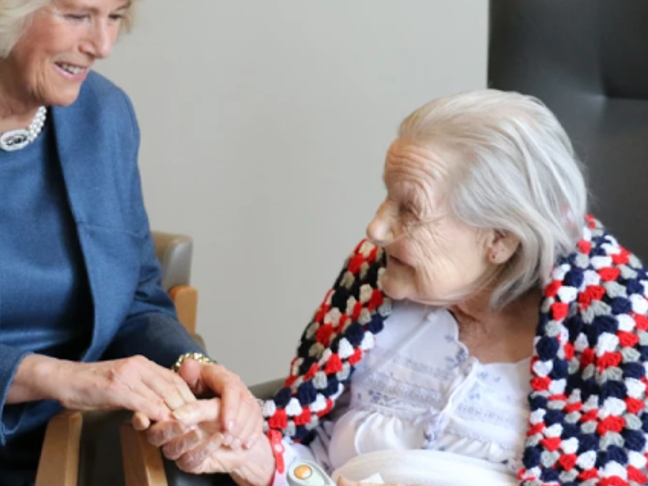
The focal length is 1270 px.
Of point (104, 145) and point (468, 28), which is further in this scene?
point (468, 28)

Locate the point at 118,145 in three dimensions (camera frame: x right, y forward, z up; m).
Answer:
(-0.30, 1.85, 0.14)

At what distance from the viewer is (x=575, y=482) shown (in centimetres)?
150

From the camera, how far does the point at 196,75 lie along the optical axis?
9.74 ft

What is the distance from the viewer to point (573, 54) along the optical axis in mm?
1908

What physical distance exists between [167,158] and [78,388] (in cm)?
159

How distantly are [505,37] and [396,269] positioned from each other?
1.58ft

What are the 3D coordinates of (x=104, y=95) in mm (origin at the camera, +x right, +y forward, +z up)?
(-323, 1854, 217)

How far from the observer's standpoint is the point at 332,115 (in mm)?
2751

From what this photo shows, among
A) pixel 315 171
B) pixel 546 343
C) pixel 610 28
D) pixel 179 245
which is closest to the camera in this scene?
pixel 546 343

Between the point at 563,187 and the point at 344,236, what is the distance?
1230 millimetres

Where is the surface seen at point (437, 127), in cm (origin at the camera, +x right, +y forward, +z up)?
(14, 162, 15)

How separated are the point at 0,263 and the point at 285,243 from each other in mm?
1251

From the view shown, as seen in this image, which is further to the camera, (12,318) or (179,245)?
(179,245)

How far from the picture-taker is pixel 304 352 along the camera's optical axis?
180 cm

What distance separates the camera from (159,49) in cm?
301

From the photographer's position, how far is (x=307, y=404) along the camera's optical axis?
5.69 ft

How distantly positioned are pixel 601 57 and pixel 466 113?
1.24ft

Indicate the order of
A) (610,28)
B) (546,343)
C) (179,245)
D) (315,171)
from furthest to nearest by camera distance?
(315,171) → (179,245) → (610,28) → (546,343)

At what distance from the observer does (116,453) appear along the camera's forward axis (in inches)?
69.3

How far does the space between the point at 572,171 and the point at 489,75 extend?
38 cm

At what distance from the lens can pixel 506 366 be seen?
166 cm
